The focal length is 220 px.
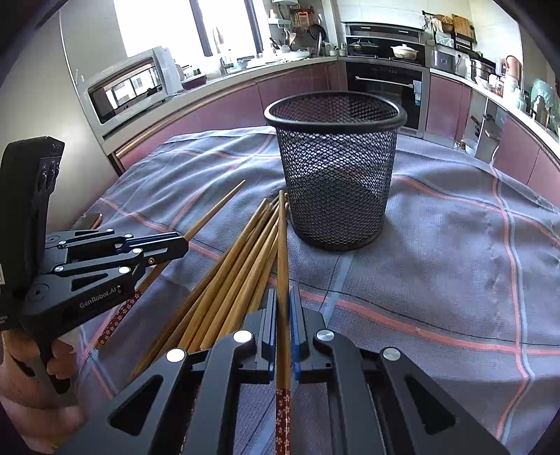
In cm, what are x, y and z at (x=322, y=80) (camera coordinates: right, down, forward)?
(34.3, -133.3, 137.6)

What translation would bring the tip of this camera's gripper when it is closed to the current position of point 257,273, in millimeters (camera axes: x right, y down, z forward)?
(-17, -15, 17)

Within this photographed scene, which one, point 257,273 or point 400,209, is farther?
point 400,209

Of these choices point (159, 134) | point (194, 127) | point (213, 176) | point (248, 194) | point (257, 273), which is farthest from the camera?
point (194, 127)

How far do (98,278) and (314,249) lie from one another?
0.149 meters

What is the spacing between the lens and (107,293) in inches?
3.44

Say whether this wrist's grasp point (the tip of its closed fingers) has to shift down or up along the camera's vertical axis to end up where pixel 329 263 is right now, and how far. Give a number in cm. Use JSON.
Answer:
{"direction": "up", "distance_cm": 2.2}

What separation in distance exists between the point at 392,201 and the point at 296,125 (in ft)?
0.422

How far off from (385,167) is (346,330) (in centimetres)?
9.9

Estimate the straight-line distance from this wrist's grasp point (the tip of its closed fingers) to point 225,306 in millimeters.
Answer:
38

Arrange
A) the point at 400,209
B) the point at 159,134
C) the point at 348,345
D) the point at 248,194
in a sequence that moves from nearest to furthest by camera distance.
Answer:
the point at 348,345 < the point at 400,209 < the point at 248,194 < the point at 159,134

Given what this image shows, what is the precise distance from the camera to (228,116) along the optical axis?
738 millimetres

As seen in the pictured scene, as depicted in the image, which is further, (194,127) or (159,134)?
(194,127)

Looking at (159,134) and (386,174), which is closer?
(386,174)

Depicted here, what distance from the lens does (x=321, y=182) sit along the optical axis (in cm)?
11.9

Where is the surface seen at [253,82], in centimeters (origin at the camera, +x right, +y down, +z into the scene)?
(-12.7, -72.6, 77.6)

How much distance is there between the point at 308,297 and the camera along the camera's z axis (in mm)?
134

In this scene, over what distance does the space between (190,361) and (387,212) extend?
0.585ft

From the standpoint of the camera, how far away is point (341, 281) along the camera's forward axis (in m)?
0.136

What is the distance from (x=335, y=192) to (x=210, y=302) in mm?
107

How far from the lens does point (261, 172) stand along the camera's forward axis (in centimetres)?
23.5

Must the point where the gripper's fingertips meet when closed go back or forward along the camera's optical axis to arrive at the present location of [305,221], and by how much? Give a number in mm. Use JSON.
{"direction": "forward", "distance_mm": 23}

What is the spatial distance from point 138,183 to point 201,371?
34.6 centimetres

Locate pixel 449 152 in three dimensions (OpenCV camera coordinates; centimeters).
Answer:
(22.4, -11.9, 20.1)

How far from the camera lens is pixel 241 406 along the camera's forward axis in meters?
0.096

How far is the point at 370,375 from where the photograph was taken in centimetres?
6.0

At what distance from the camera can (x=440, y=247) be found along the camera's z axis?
136 millimetres
